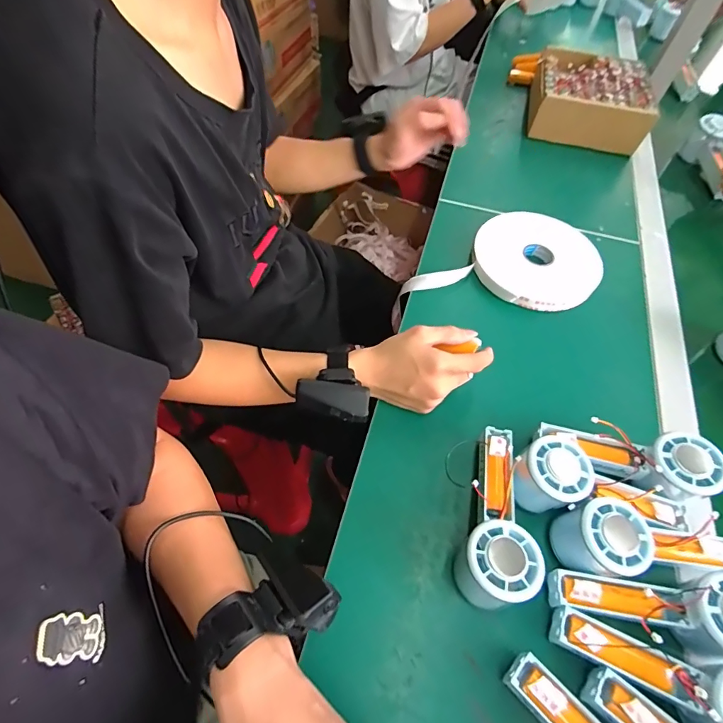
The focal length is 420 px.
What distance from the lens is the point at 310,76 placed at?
1367 mm

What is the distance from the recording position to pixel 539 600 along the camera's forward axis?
36.1cm

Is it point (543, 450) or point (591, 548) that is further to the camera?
point (543, 450)

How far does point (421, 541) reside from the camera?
389mm

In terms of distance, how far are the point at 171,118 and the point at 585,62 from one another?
78.0cm

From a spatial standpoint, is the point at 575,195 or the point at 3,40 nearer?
the point at 3,40

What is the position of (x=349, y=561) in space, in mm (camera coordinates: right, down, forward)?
(-12, 186, 392)

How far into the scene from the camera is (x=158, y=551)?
30.8 centimetres

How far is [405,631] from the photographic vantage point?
34.9 cm

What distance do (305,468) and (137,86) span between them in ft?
2.628

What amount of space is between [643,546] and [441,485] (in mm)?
168

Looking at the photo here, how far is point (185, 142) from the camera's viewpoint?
1.080ft

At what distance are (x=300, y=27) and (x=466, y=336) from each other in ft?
4.212

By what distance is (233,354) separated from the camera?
0.440 meters

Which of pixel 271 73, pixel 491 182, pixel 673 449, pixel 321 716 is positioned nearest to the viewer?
pixel 321 716

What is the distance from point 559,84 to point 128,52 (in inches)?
27.19

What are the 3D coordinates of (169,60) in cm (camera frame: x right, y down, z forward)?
(-14.8, -23.2, 32.4)

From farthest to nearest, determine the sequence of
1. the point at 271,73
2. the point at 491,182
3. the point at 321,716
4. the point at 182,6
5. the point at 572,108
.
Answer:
the point at 271,73, the point at 491,182, the point at 572,108, the point at 182,6, the point at 321,716

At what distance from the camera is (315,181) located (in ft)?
2.147

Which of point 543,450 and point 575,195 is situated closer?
point 543,450

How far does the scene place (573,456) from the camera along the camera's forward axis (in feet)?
1.213

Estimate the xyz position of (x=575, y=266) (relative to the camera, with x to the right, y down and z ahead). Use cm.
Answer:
(28.3, -12.5, 55.6)

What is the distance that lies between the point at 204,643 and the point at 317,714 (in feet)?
0.262
